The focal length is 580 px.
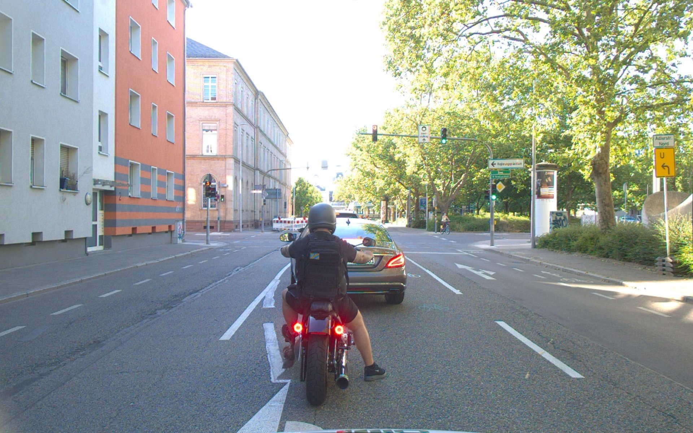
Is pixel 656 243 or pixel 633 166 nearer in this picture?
pixel 656 243

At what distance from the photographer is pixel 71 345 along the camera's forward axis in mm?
7057

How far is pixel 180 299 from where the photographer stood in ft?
36.1

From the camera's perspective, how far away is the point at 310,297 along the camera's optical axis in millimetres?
4887

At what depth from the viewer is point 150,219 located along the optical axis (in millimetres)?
25686

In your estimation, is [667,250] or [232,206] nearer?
[667,250]

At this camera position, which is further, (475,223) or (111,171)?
(475,223)

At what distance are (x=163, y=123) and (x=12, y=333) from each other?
2107 cm

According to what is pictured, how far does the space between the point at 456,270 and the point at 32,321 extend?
1114cm

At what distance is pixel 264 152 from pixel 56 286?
5455 cm

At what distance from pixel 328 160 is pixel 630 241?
3609 cm

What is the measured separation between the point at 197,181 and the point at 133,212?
81.9 ft

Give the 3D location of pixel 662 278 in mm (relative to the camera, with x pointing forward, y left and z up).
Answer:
(14353, -7632, -1526)

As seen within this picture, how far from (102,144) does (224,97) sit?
27.9 metres

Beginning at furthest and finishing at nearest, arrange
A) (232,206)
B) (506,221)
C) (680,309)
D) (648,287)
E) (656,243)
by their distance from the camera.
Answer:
(506,221) → (232,206) → (656,243) → (648,287) → (680,309)

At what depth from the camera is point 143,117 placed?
24757 mm

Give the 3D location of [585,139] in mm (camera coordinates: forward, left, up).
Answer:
(21693, -8709, 2595)

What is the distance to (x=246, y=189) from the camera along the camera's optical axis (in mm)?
55010

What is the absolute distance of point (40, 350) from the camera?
269 inches

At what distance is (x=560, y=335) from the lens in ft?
25.1

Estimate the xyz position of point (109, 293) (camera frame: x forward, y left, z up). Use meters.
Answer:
(11.88, 4.95, -1.56)

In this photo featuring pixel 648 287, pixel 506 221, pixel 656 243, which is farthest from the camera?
pixel 506 221

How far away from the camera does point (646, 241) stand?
663 inches
